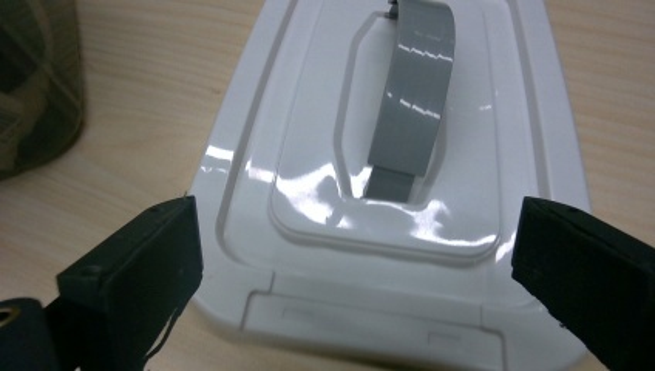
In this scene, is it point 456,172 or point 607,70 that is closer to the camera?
point 456,172

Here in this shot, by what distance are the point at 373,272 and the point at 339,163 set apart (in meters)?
0.052

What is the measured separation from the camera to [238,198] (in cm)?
15.1

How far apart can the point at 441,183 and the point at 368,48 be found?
0.096 m

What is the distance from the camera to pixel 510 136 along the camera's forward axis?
0.536 ft

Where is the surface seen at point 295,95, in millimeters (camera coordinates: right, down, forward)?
(-17, -50, 184)

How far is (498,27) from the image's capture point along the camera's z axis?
7.88 inches

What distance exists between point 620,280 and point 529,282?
2.3 centimetres

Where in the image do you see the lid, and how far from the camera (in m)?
[386, 224], 0.138 m

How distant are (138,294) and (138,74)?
0.597ft

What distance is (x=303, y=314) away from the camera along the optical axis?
0.124 metres

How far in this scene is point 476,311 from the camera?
12.2 centimetres

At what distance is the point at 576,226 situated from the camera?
0.228ft

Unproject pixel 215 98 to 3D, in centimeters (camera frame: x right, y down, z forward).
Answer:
(-6.3, -5.0, 18.9)

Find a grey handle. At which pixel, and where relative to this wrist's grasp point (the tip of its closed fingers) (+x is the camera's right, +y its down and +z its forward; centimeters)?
(411, 99), offset (2.5, -4.3, 2.1)

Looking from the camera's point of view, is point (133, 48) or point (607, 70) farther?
point (133, 48)

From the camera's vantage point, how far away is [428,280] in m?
0.132

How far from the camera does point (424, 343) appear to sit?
118mm
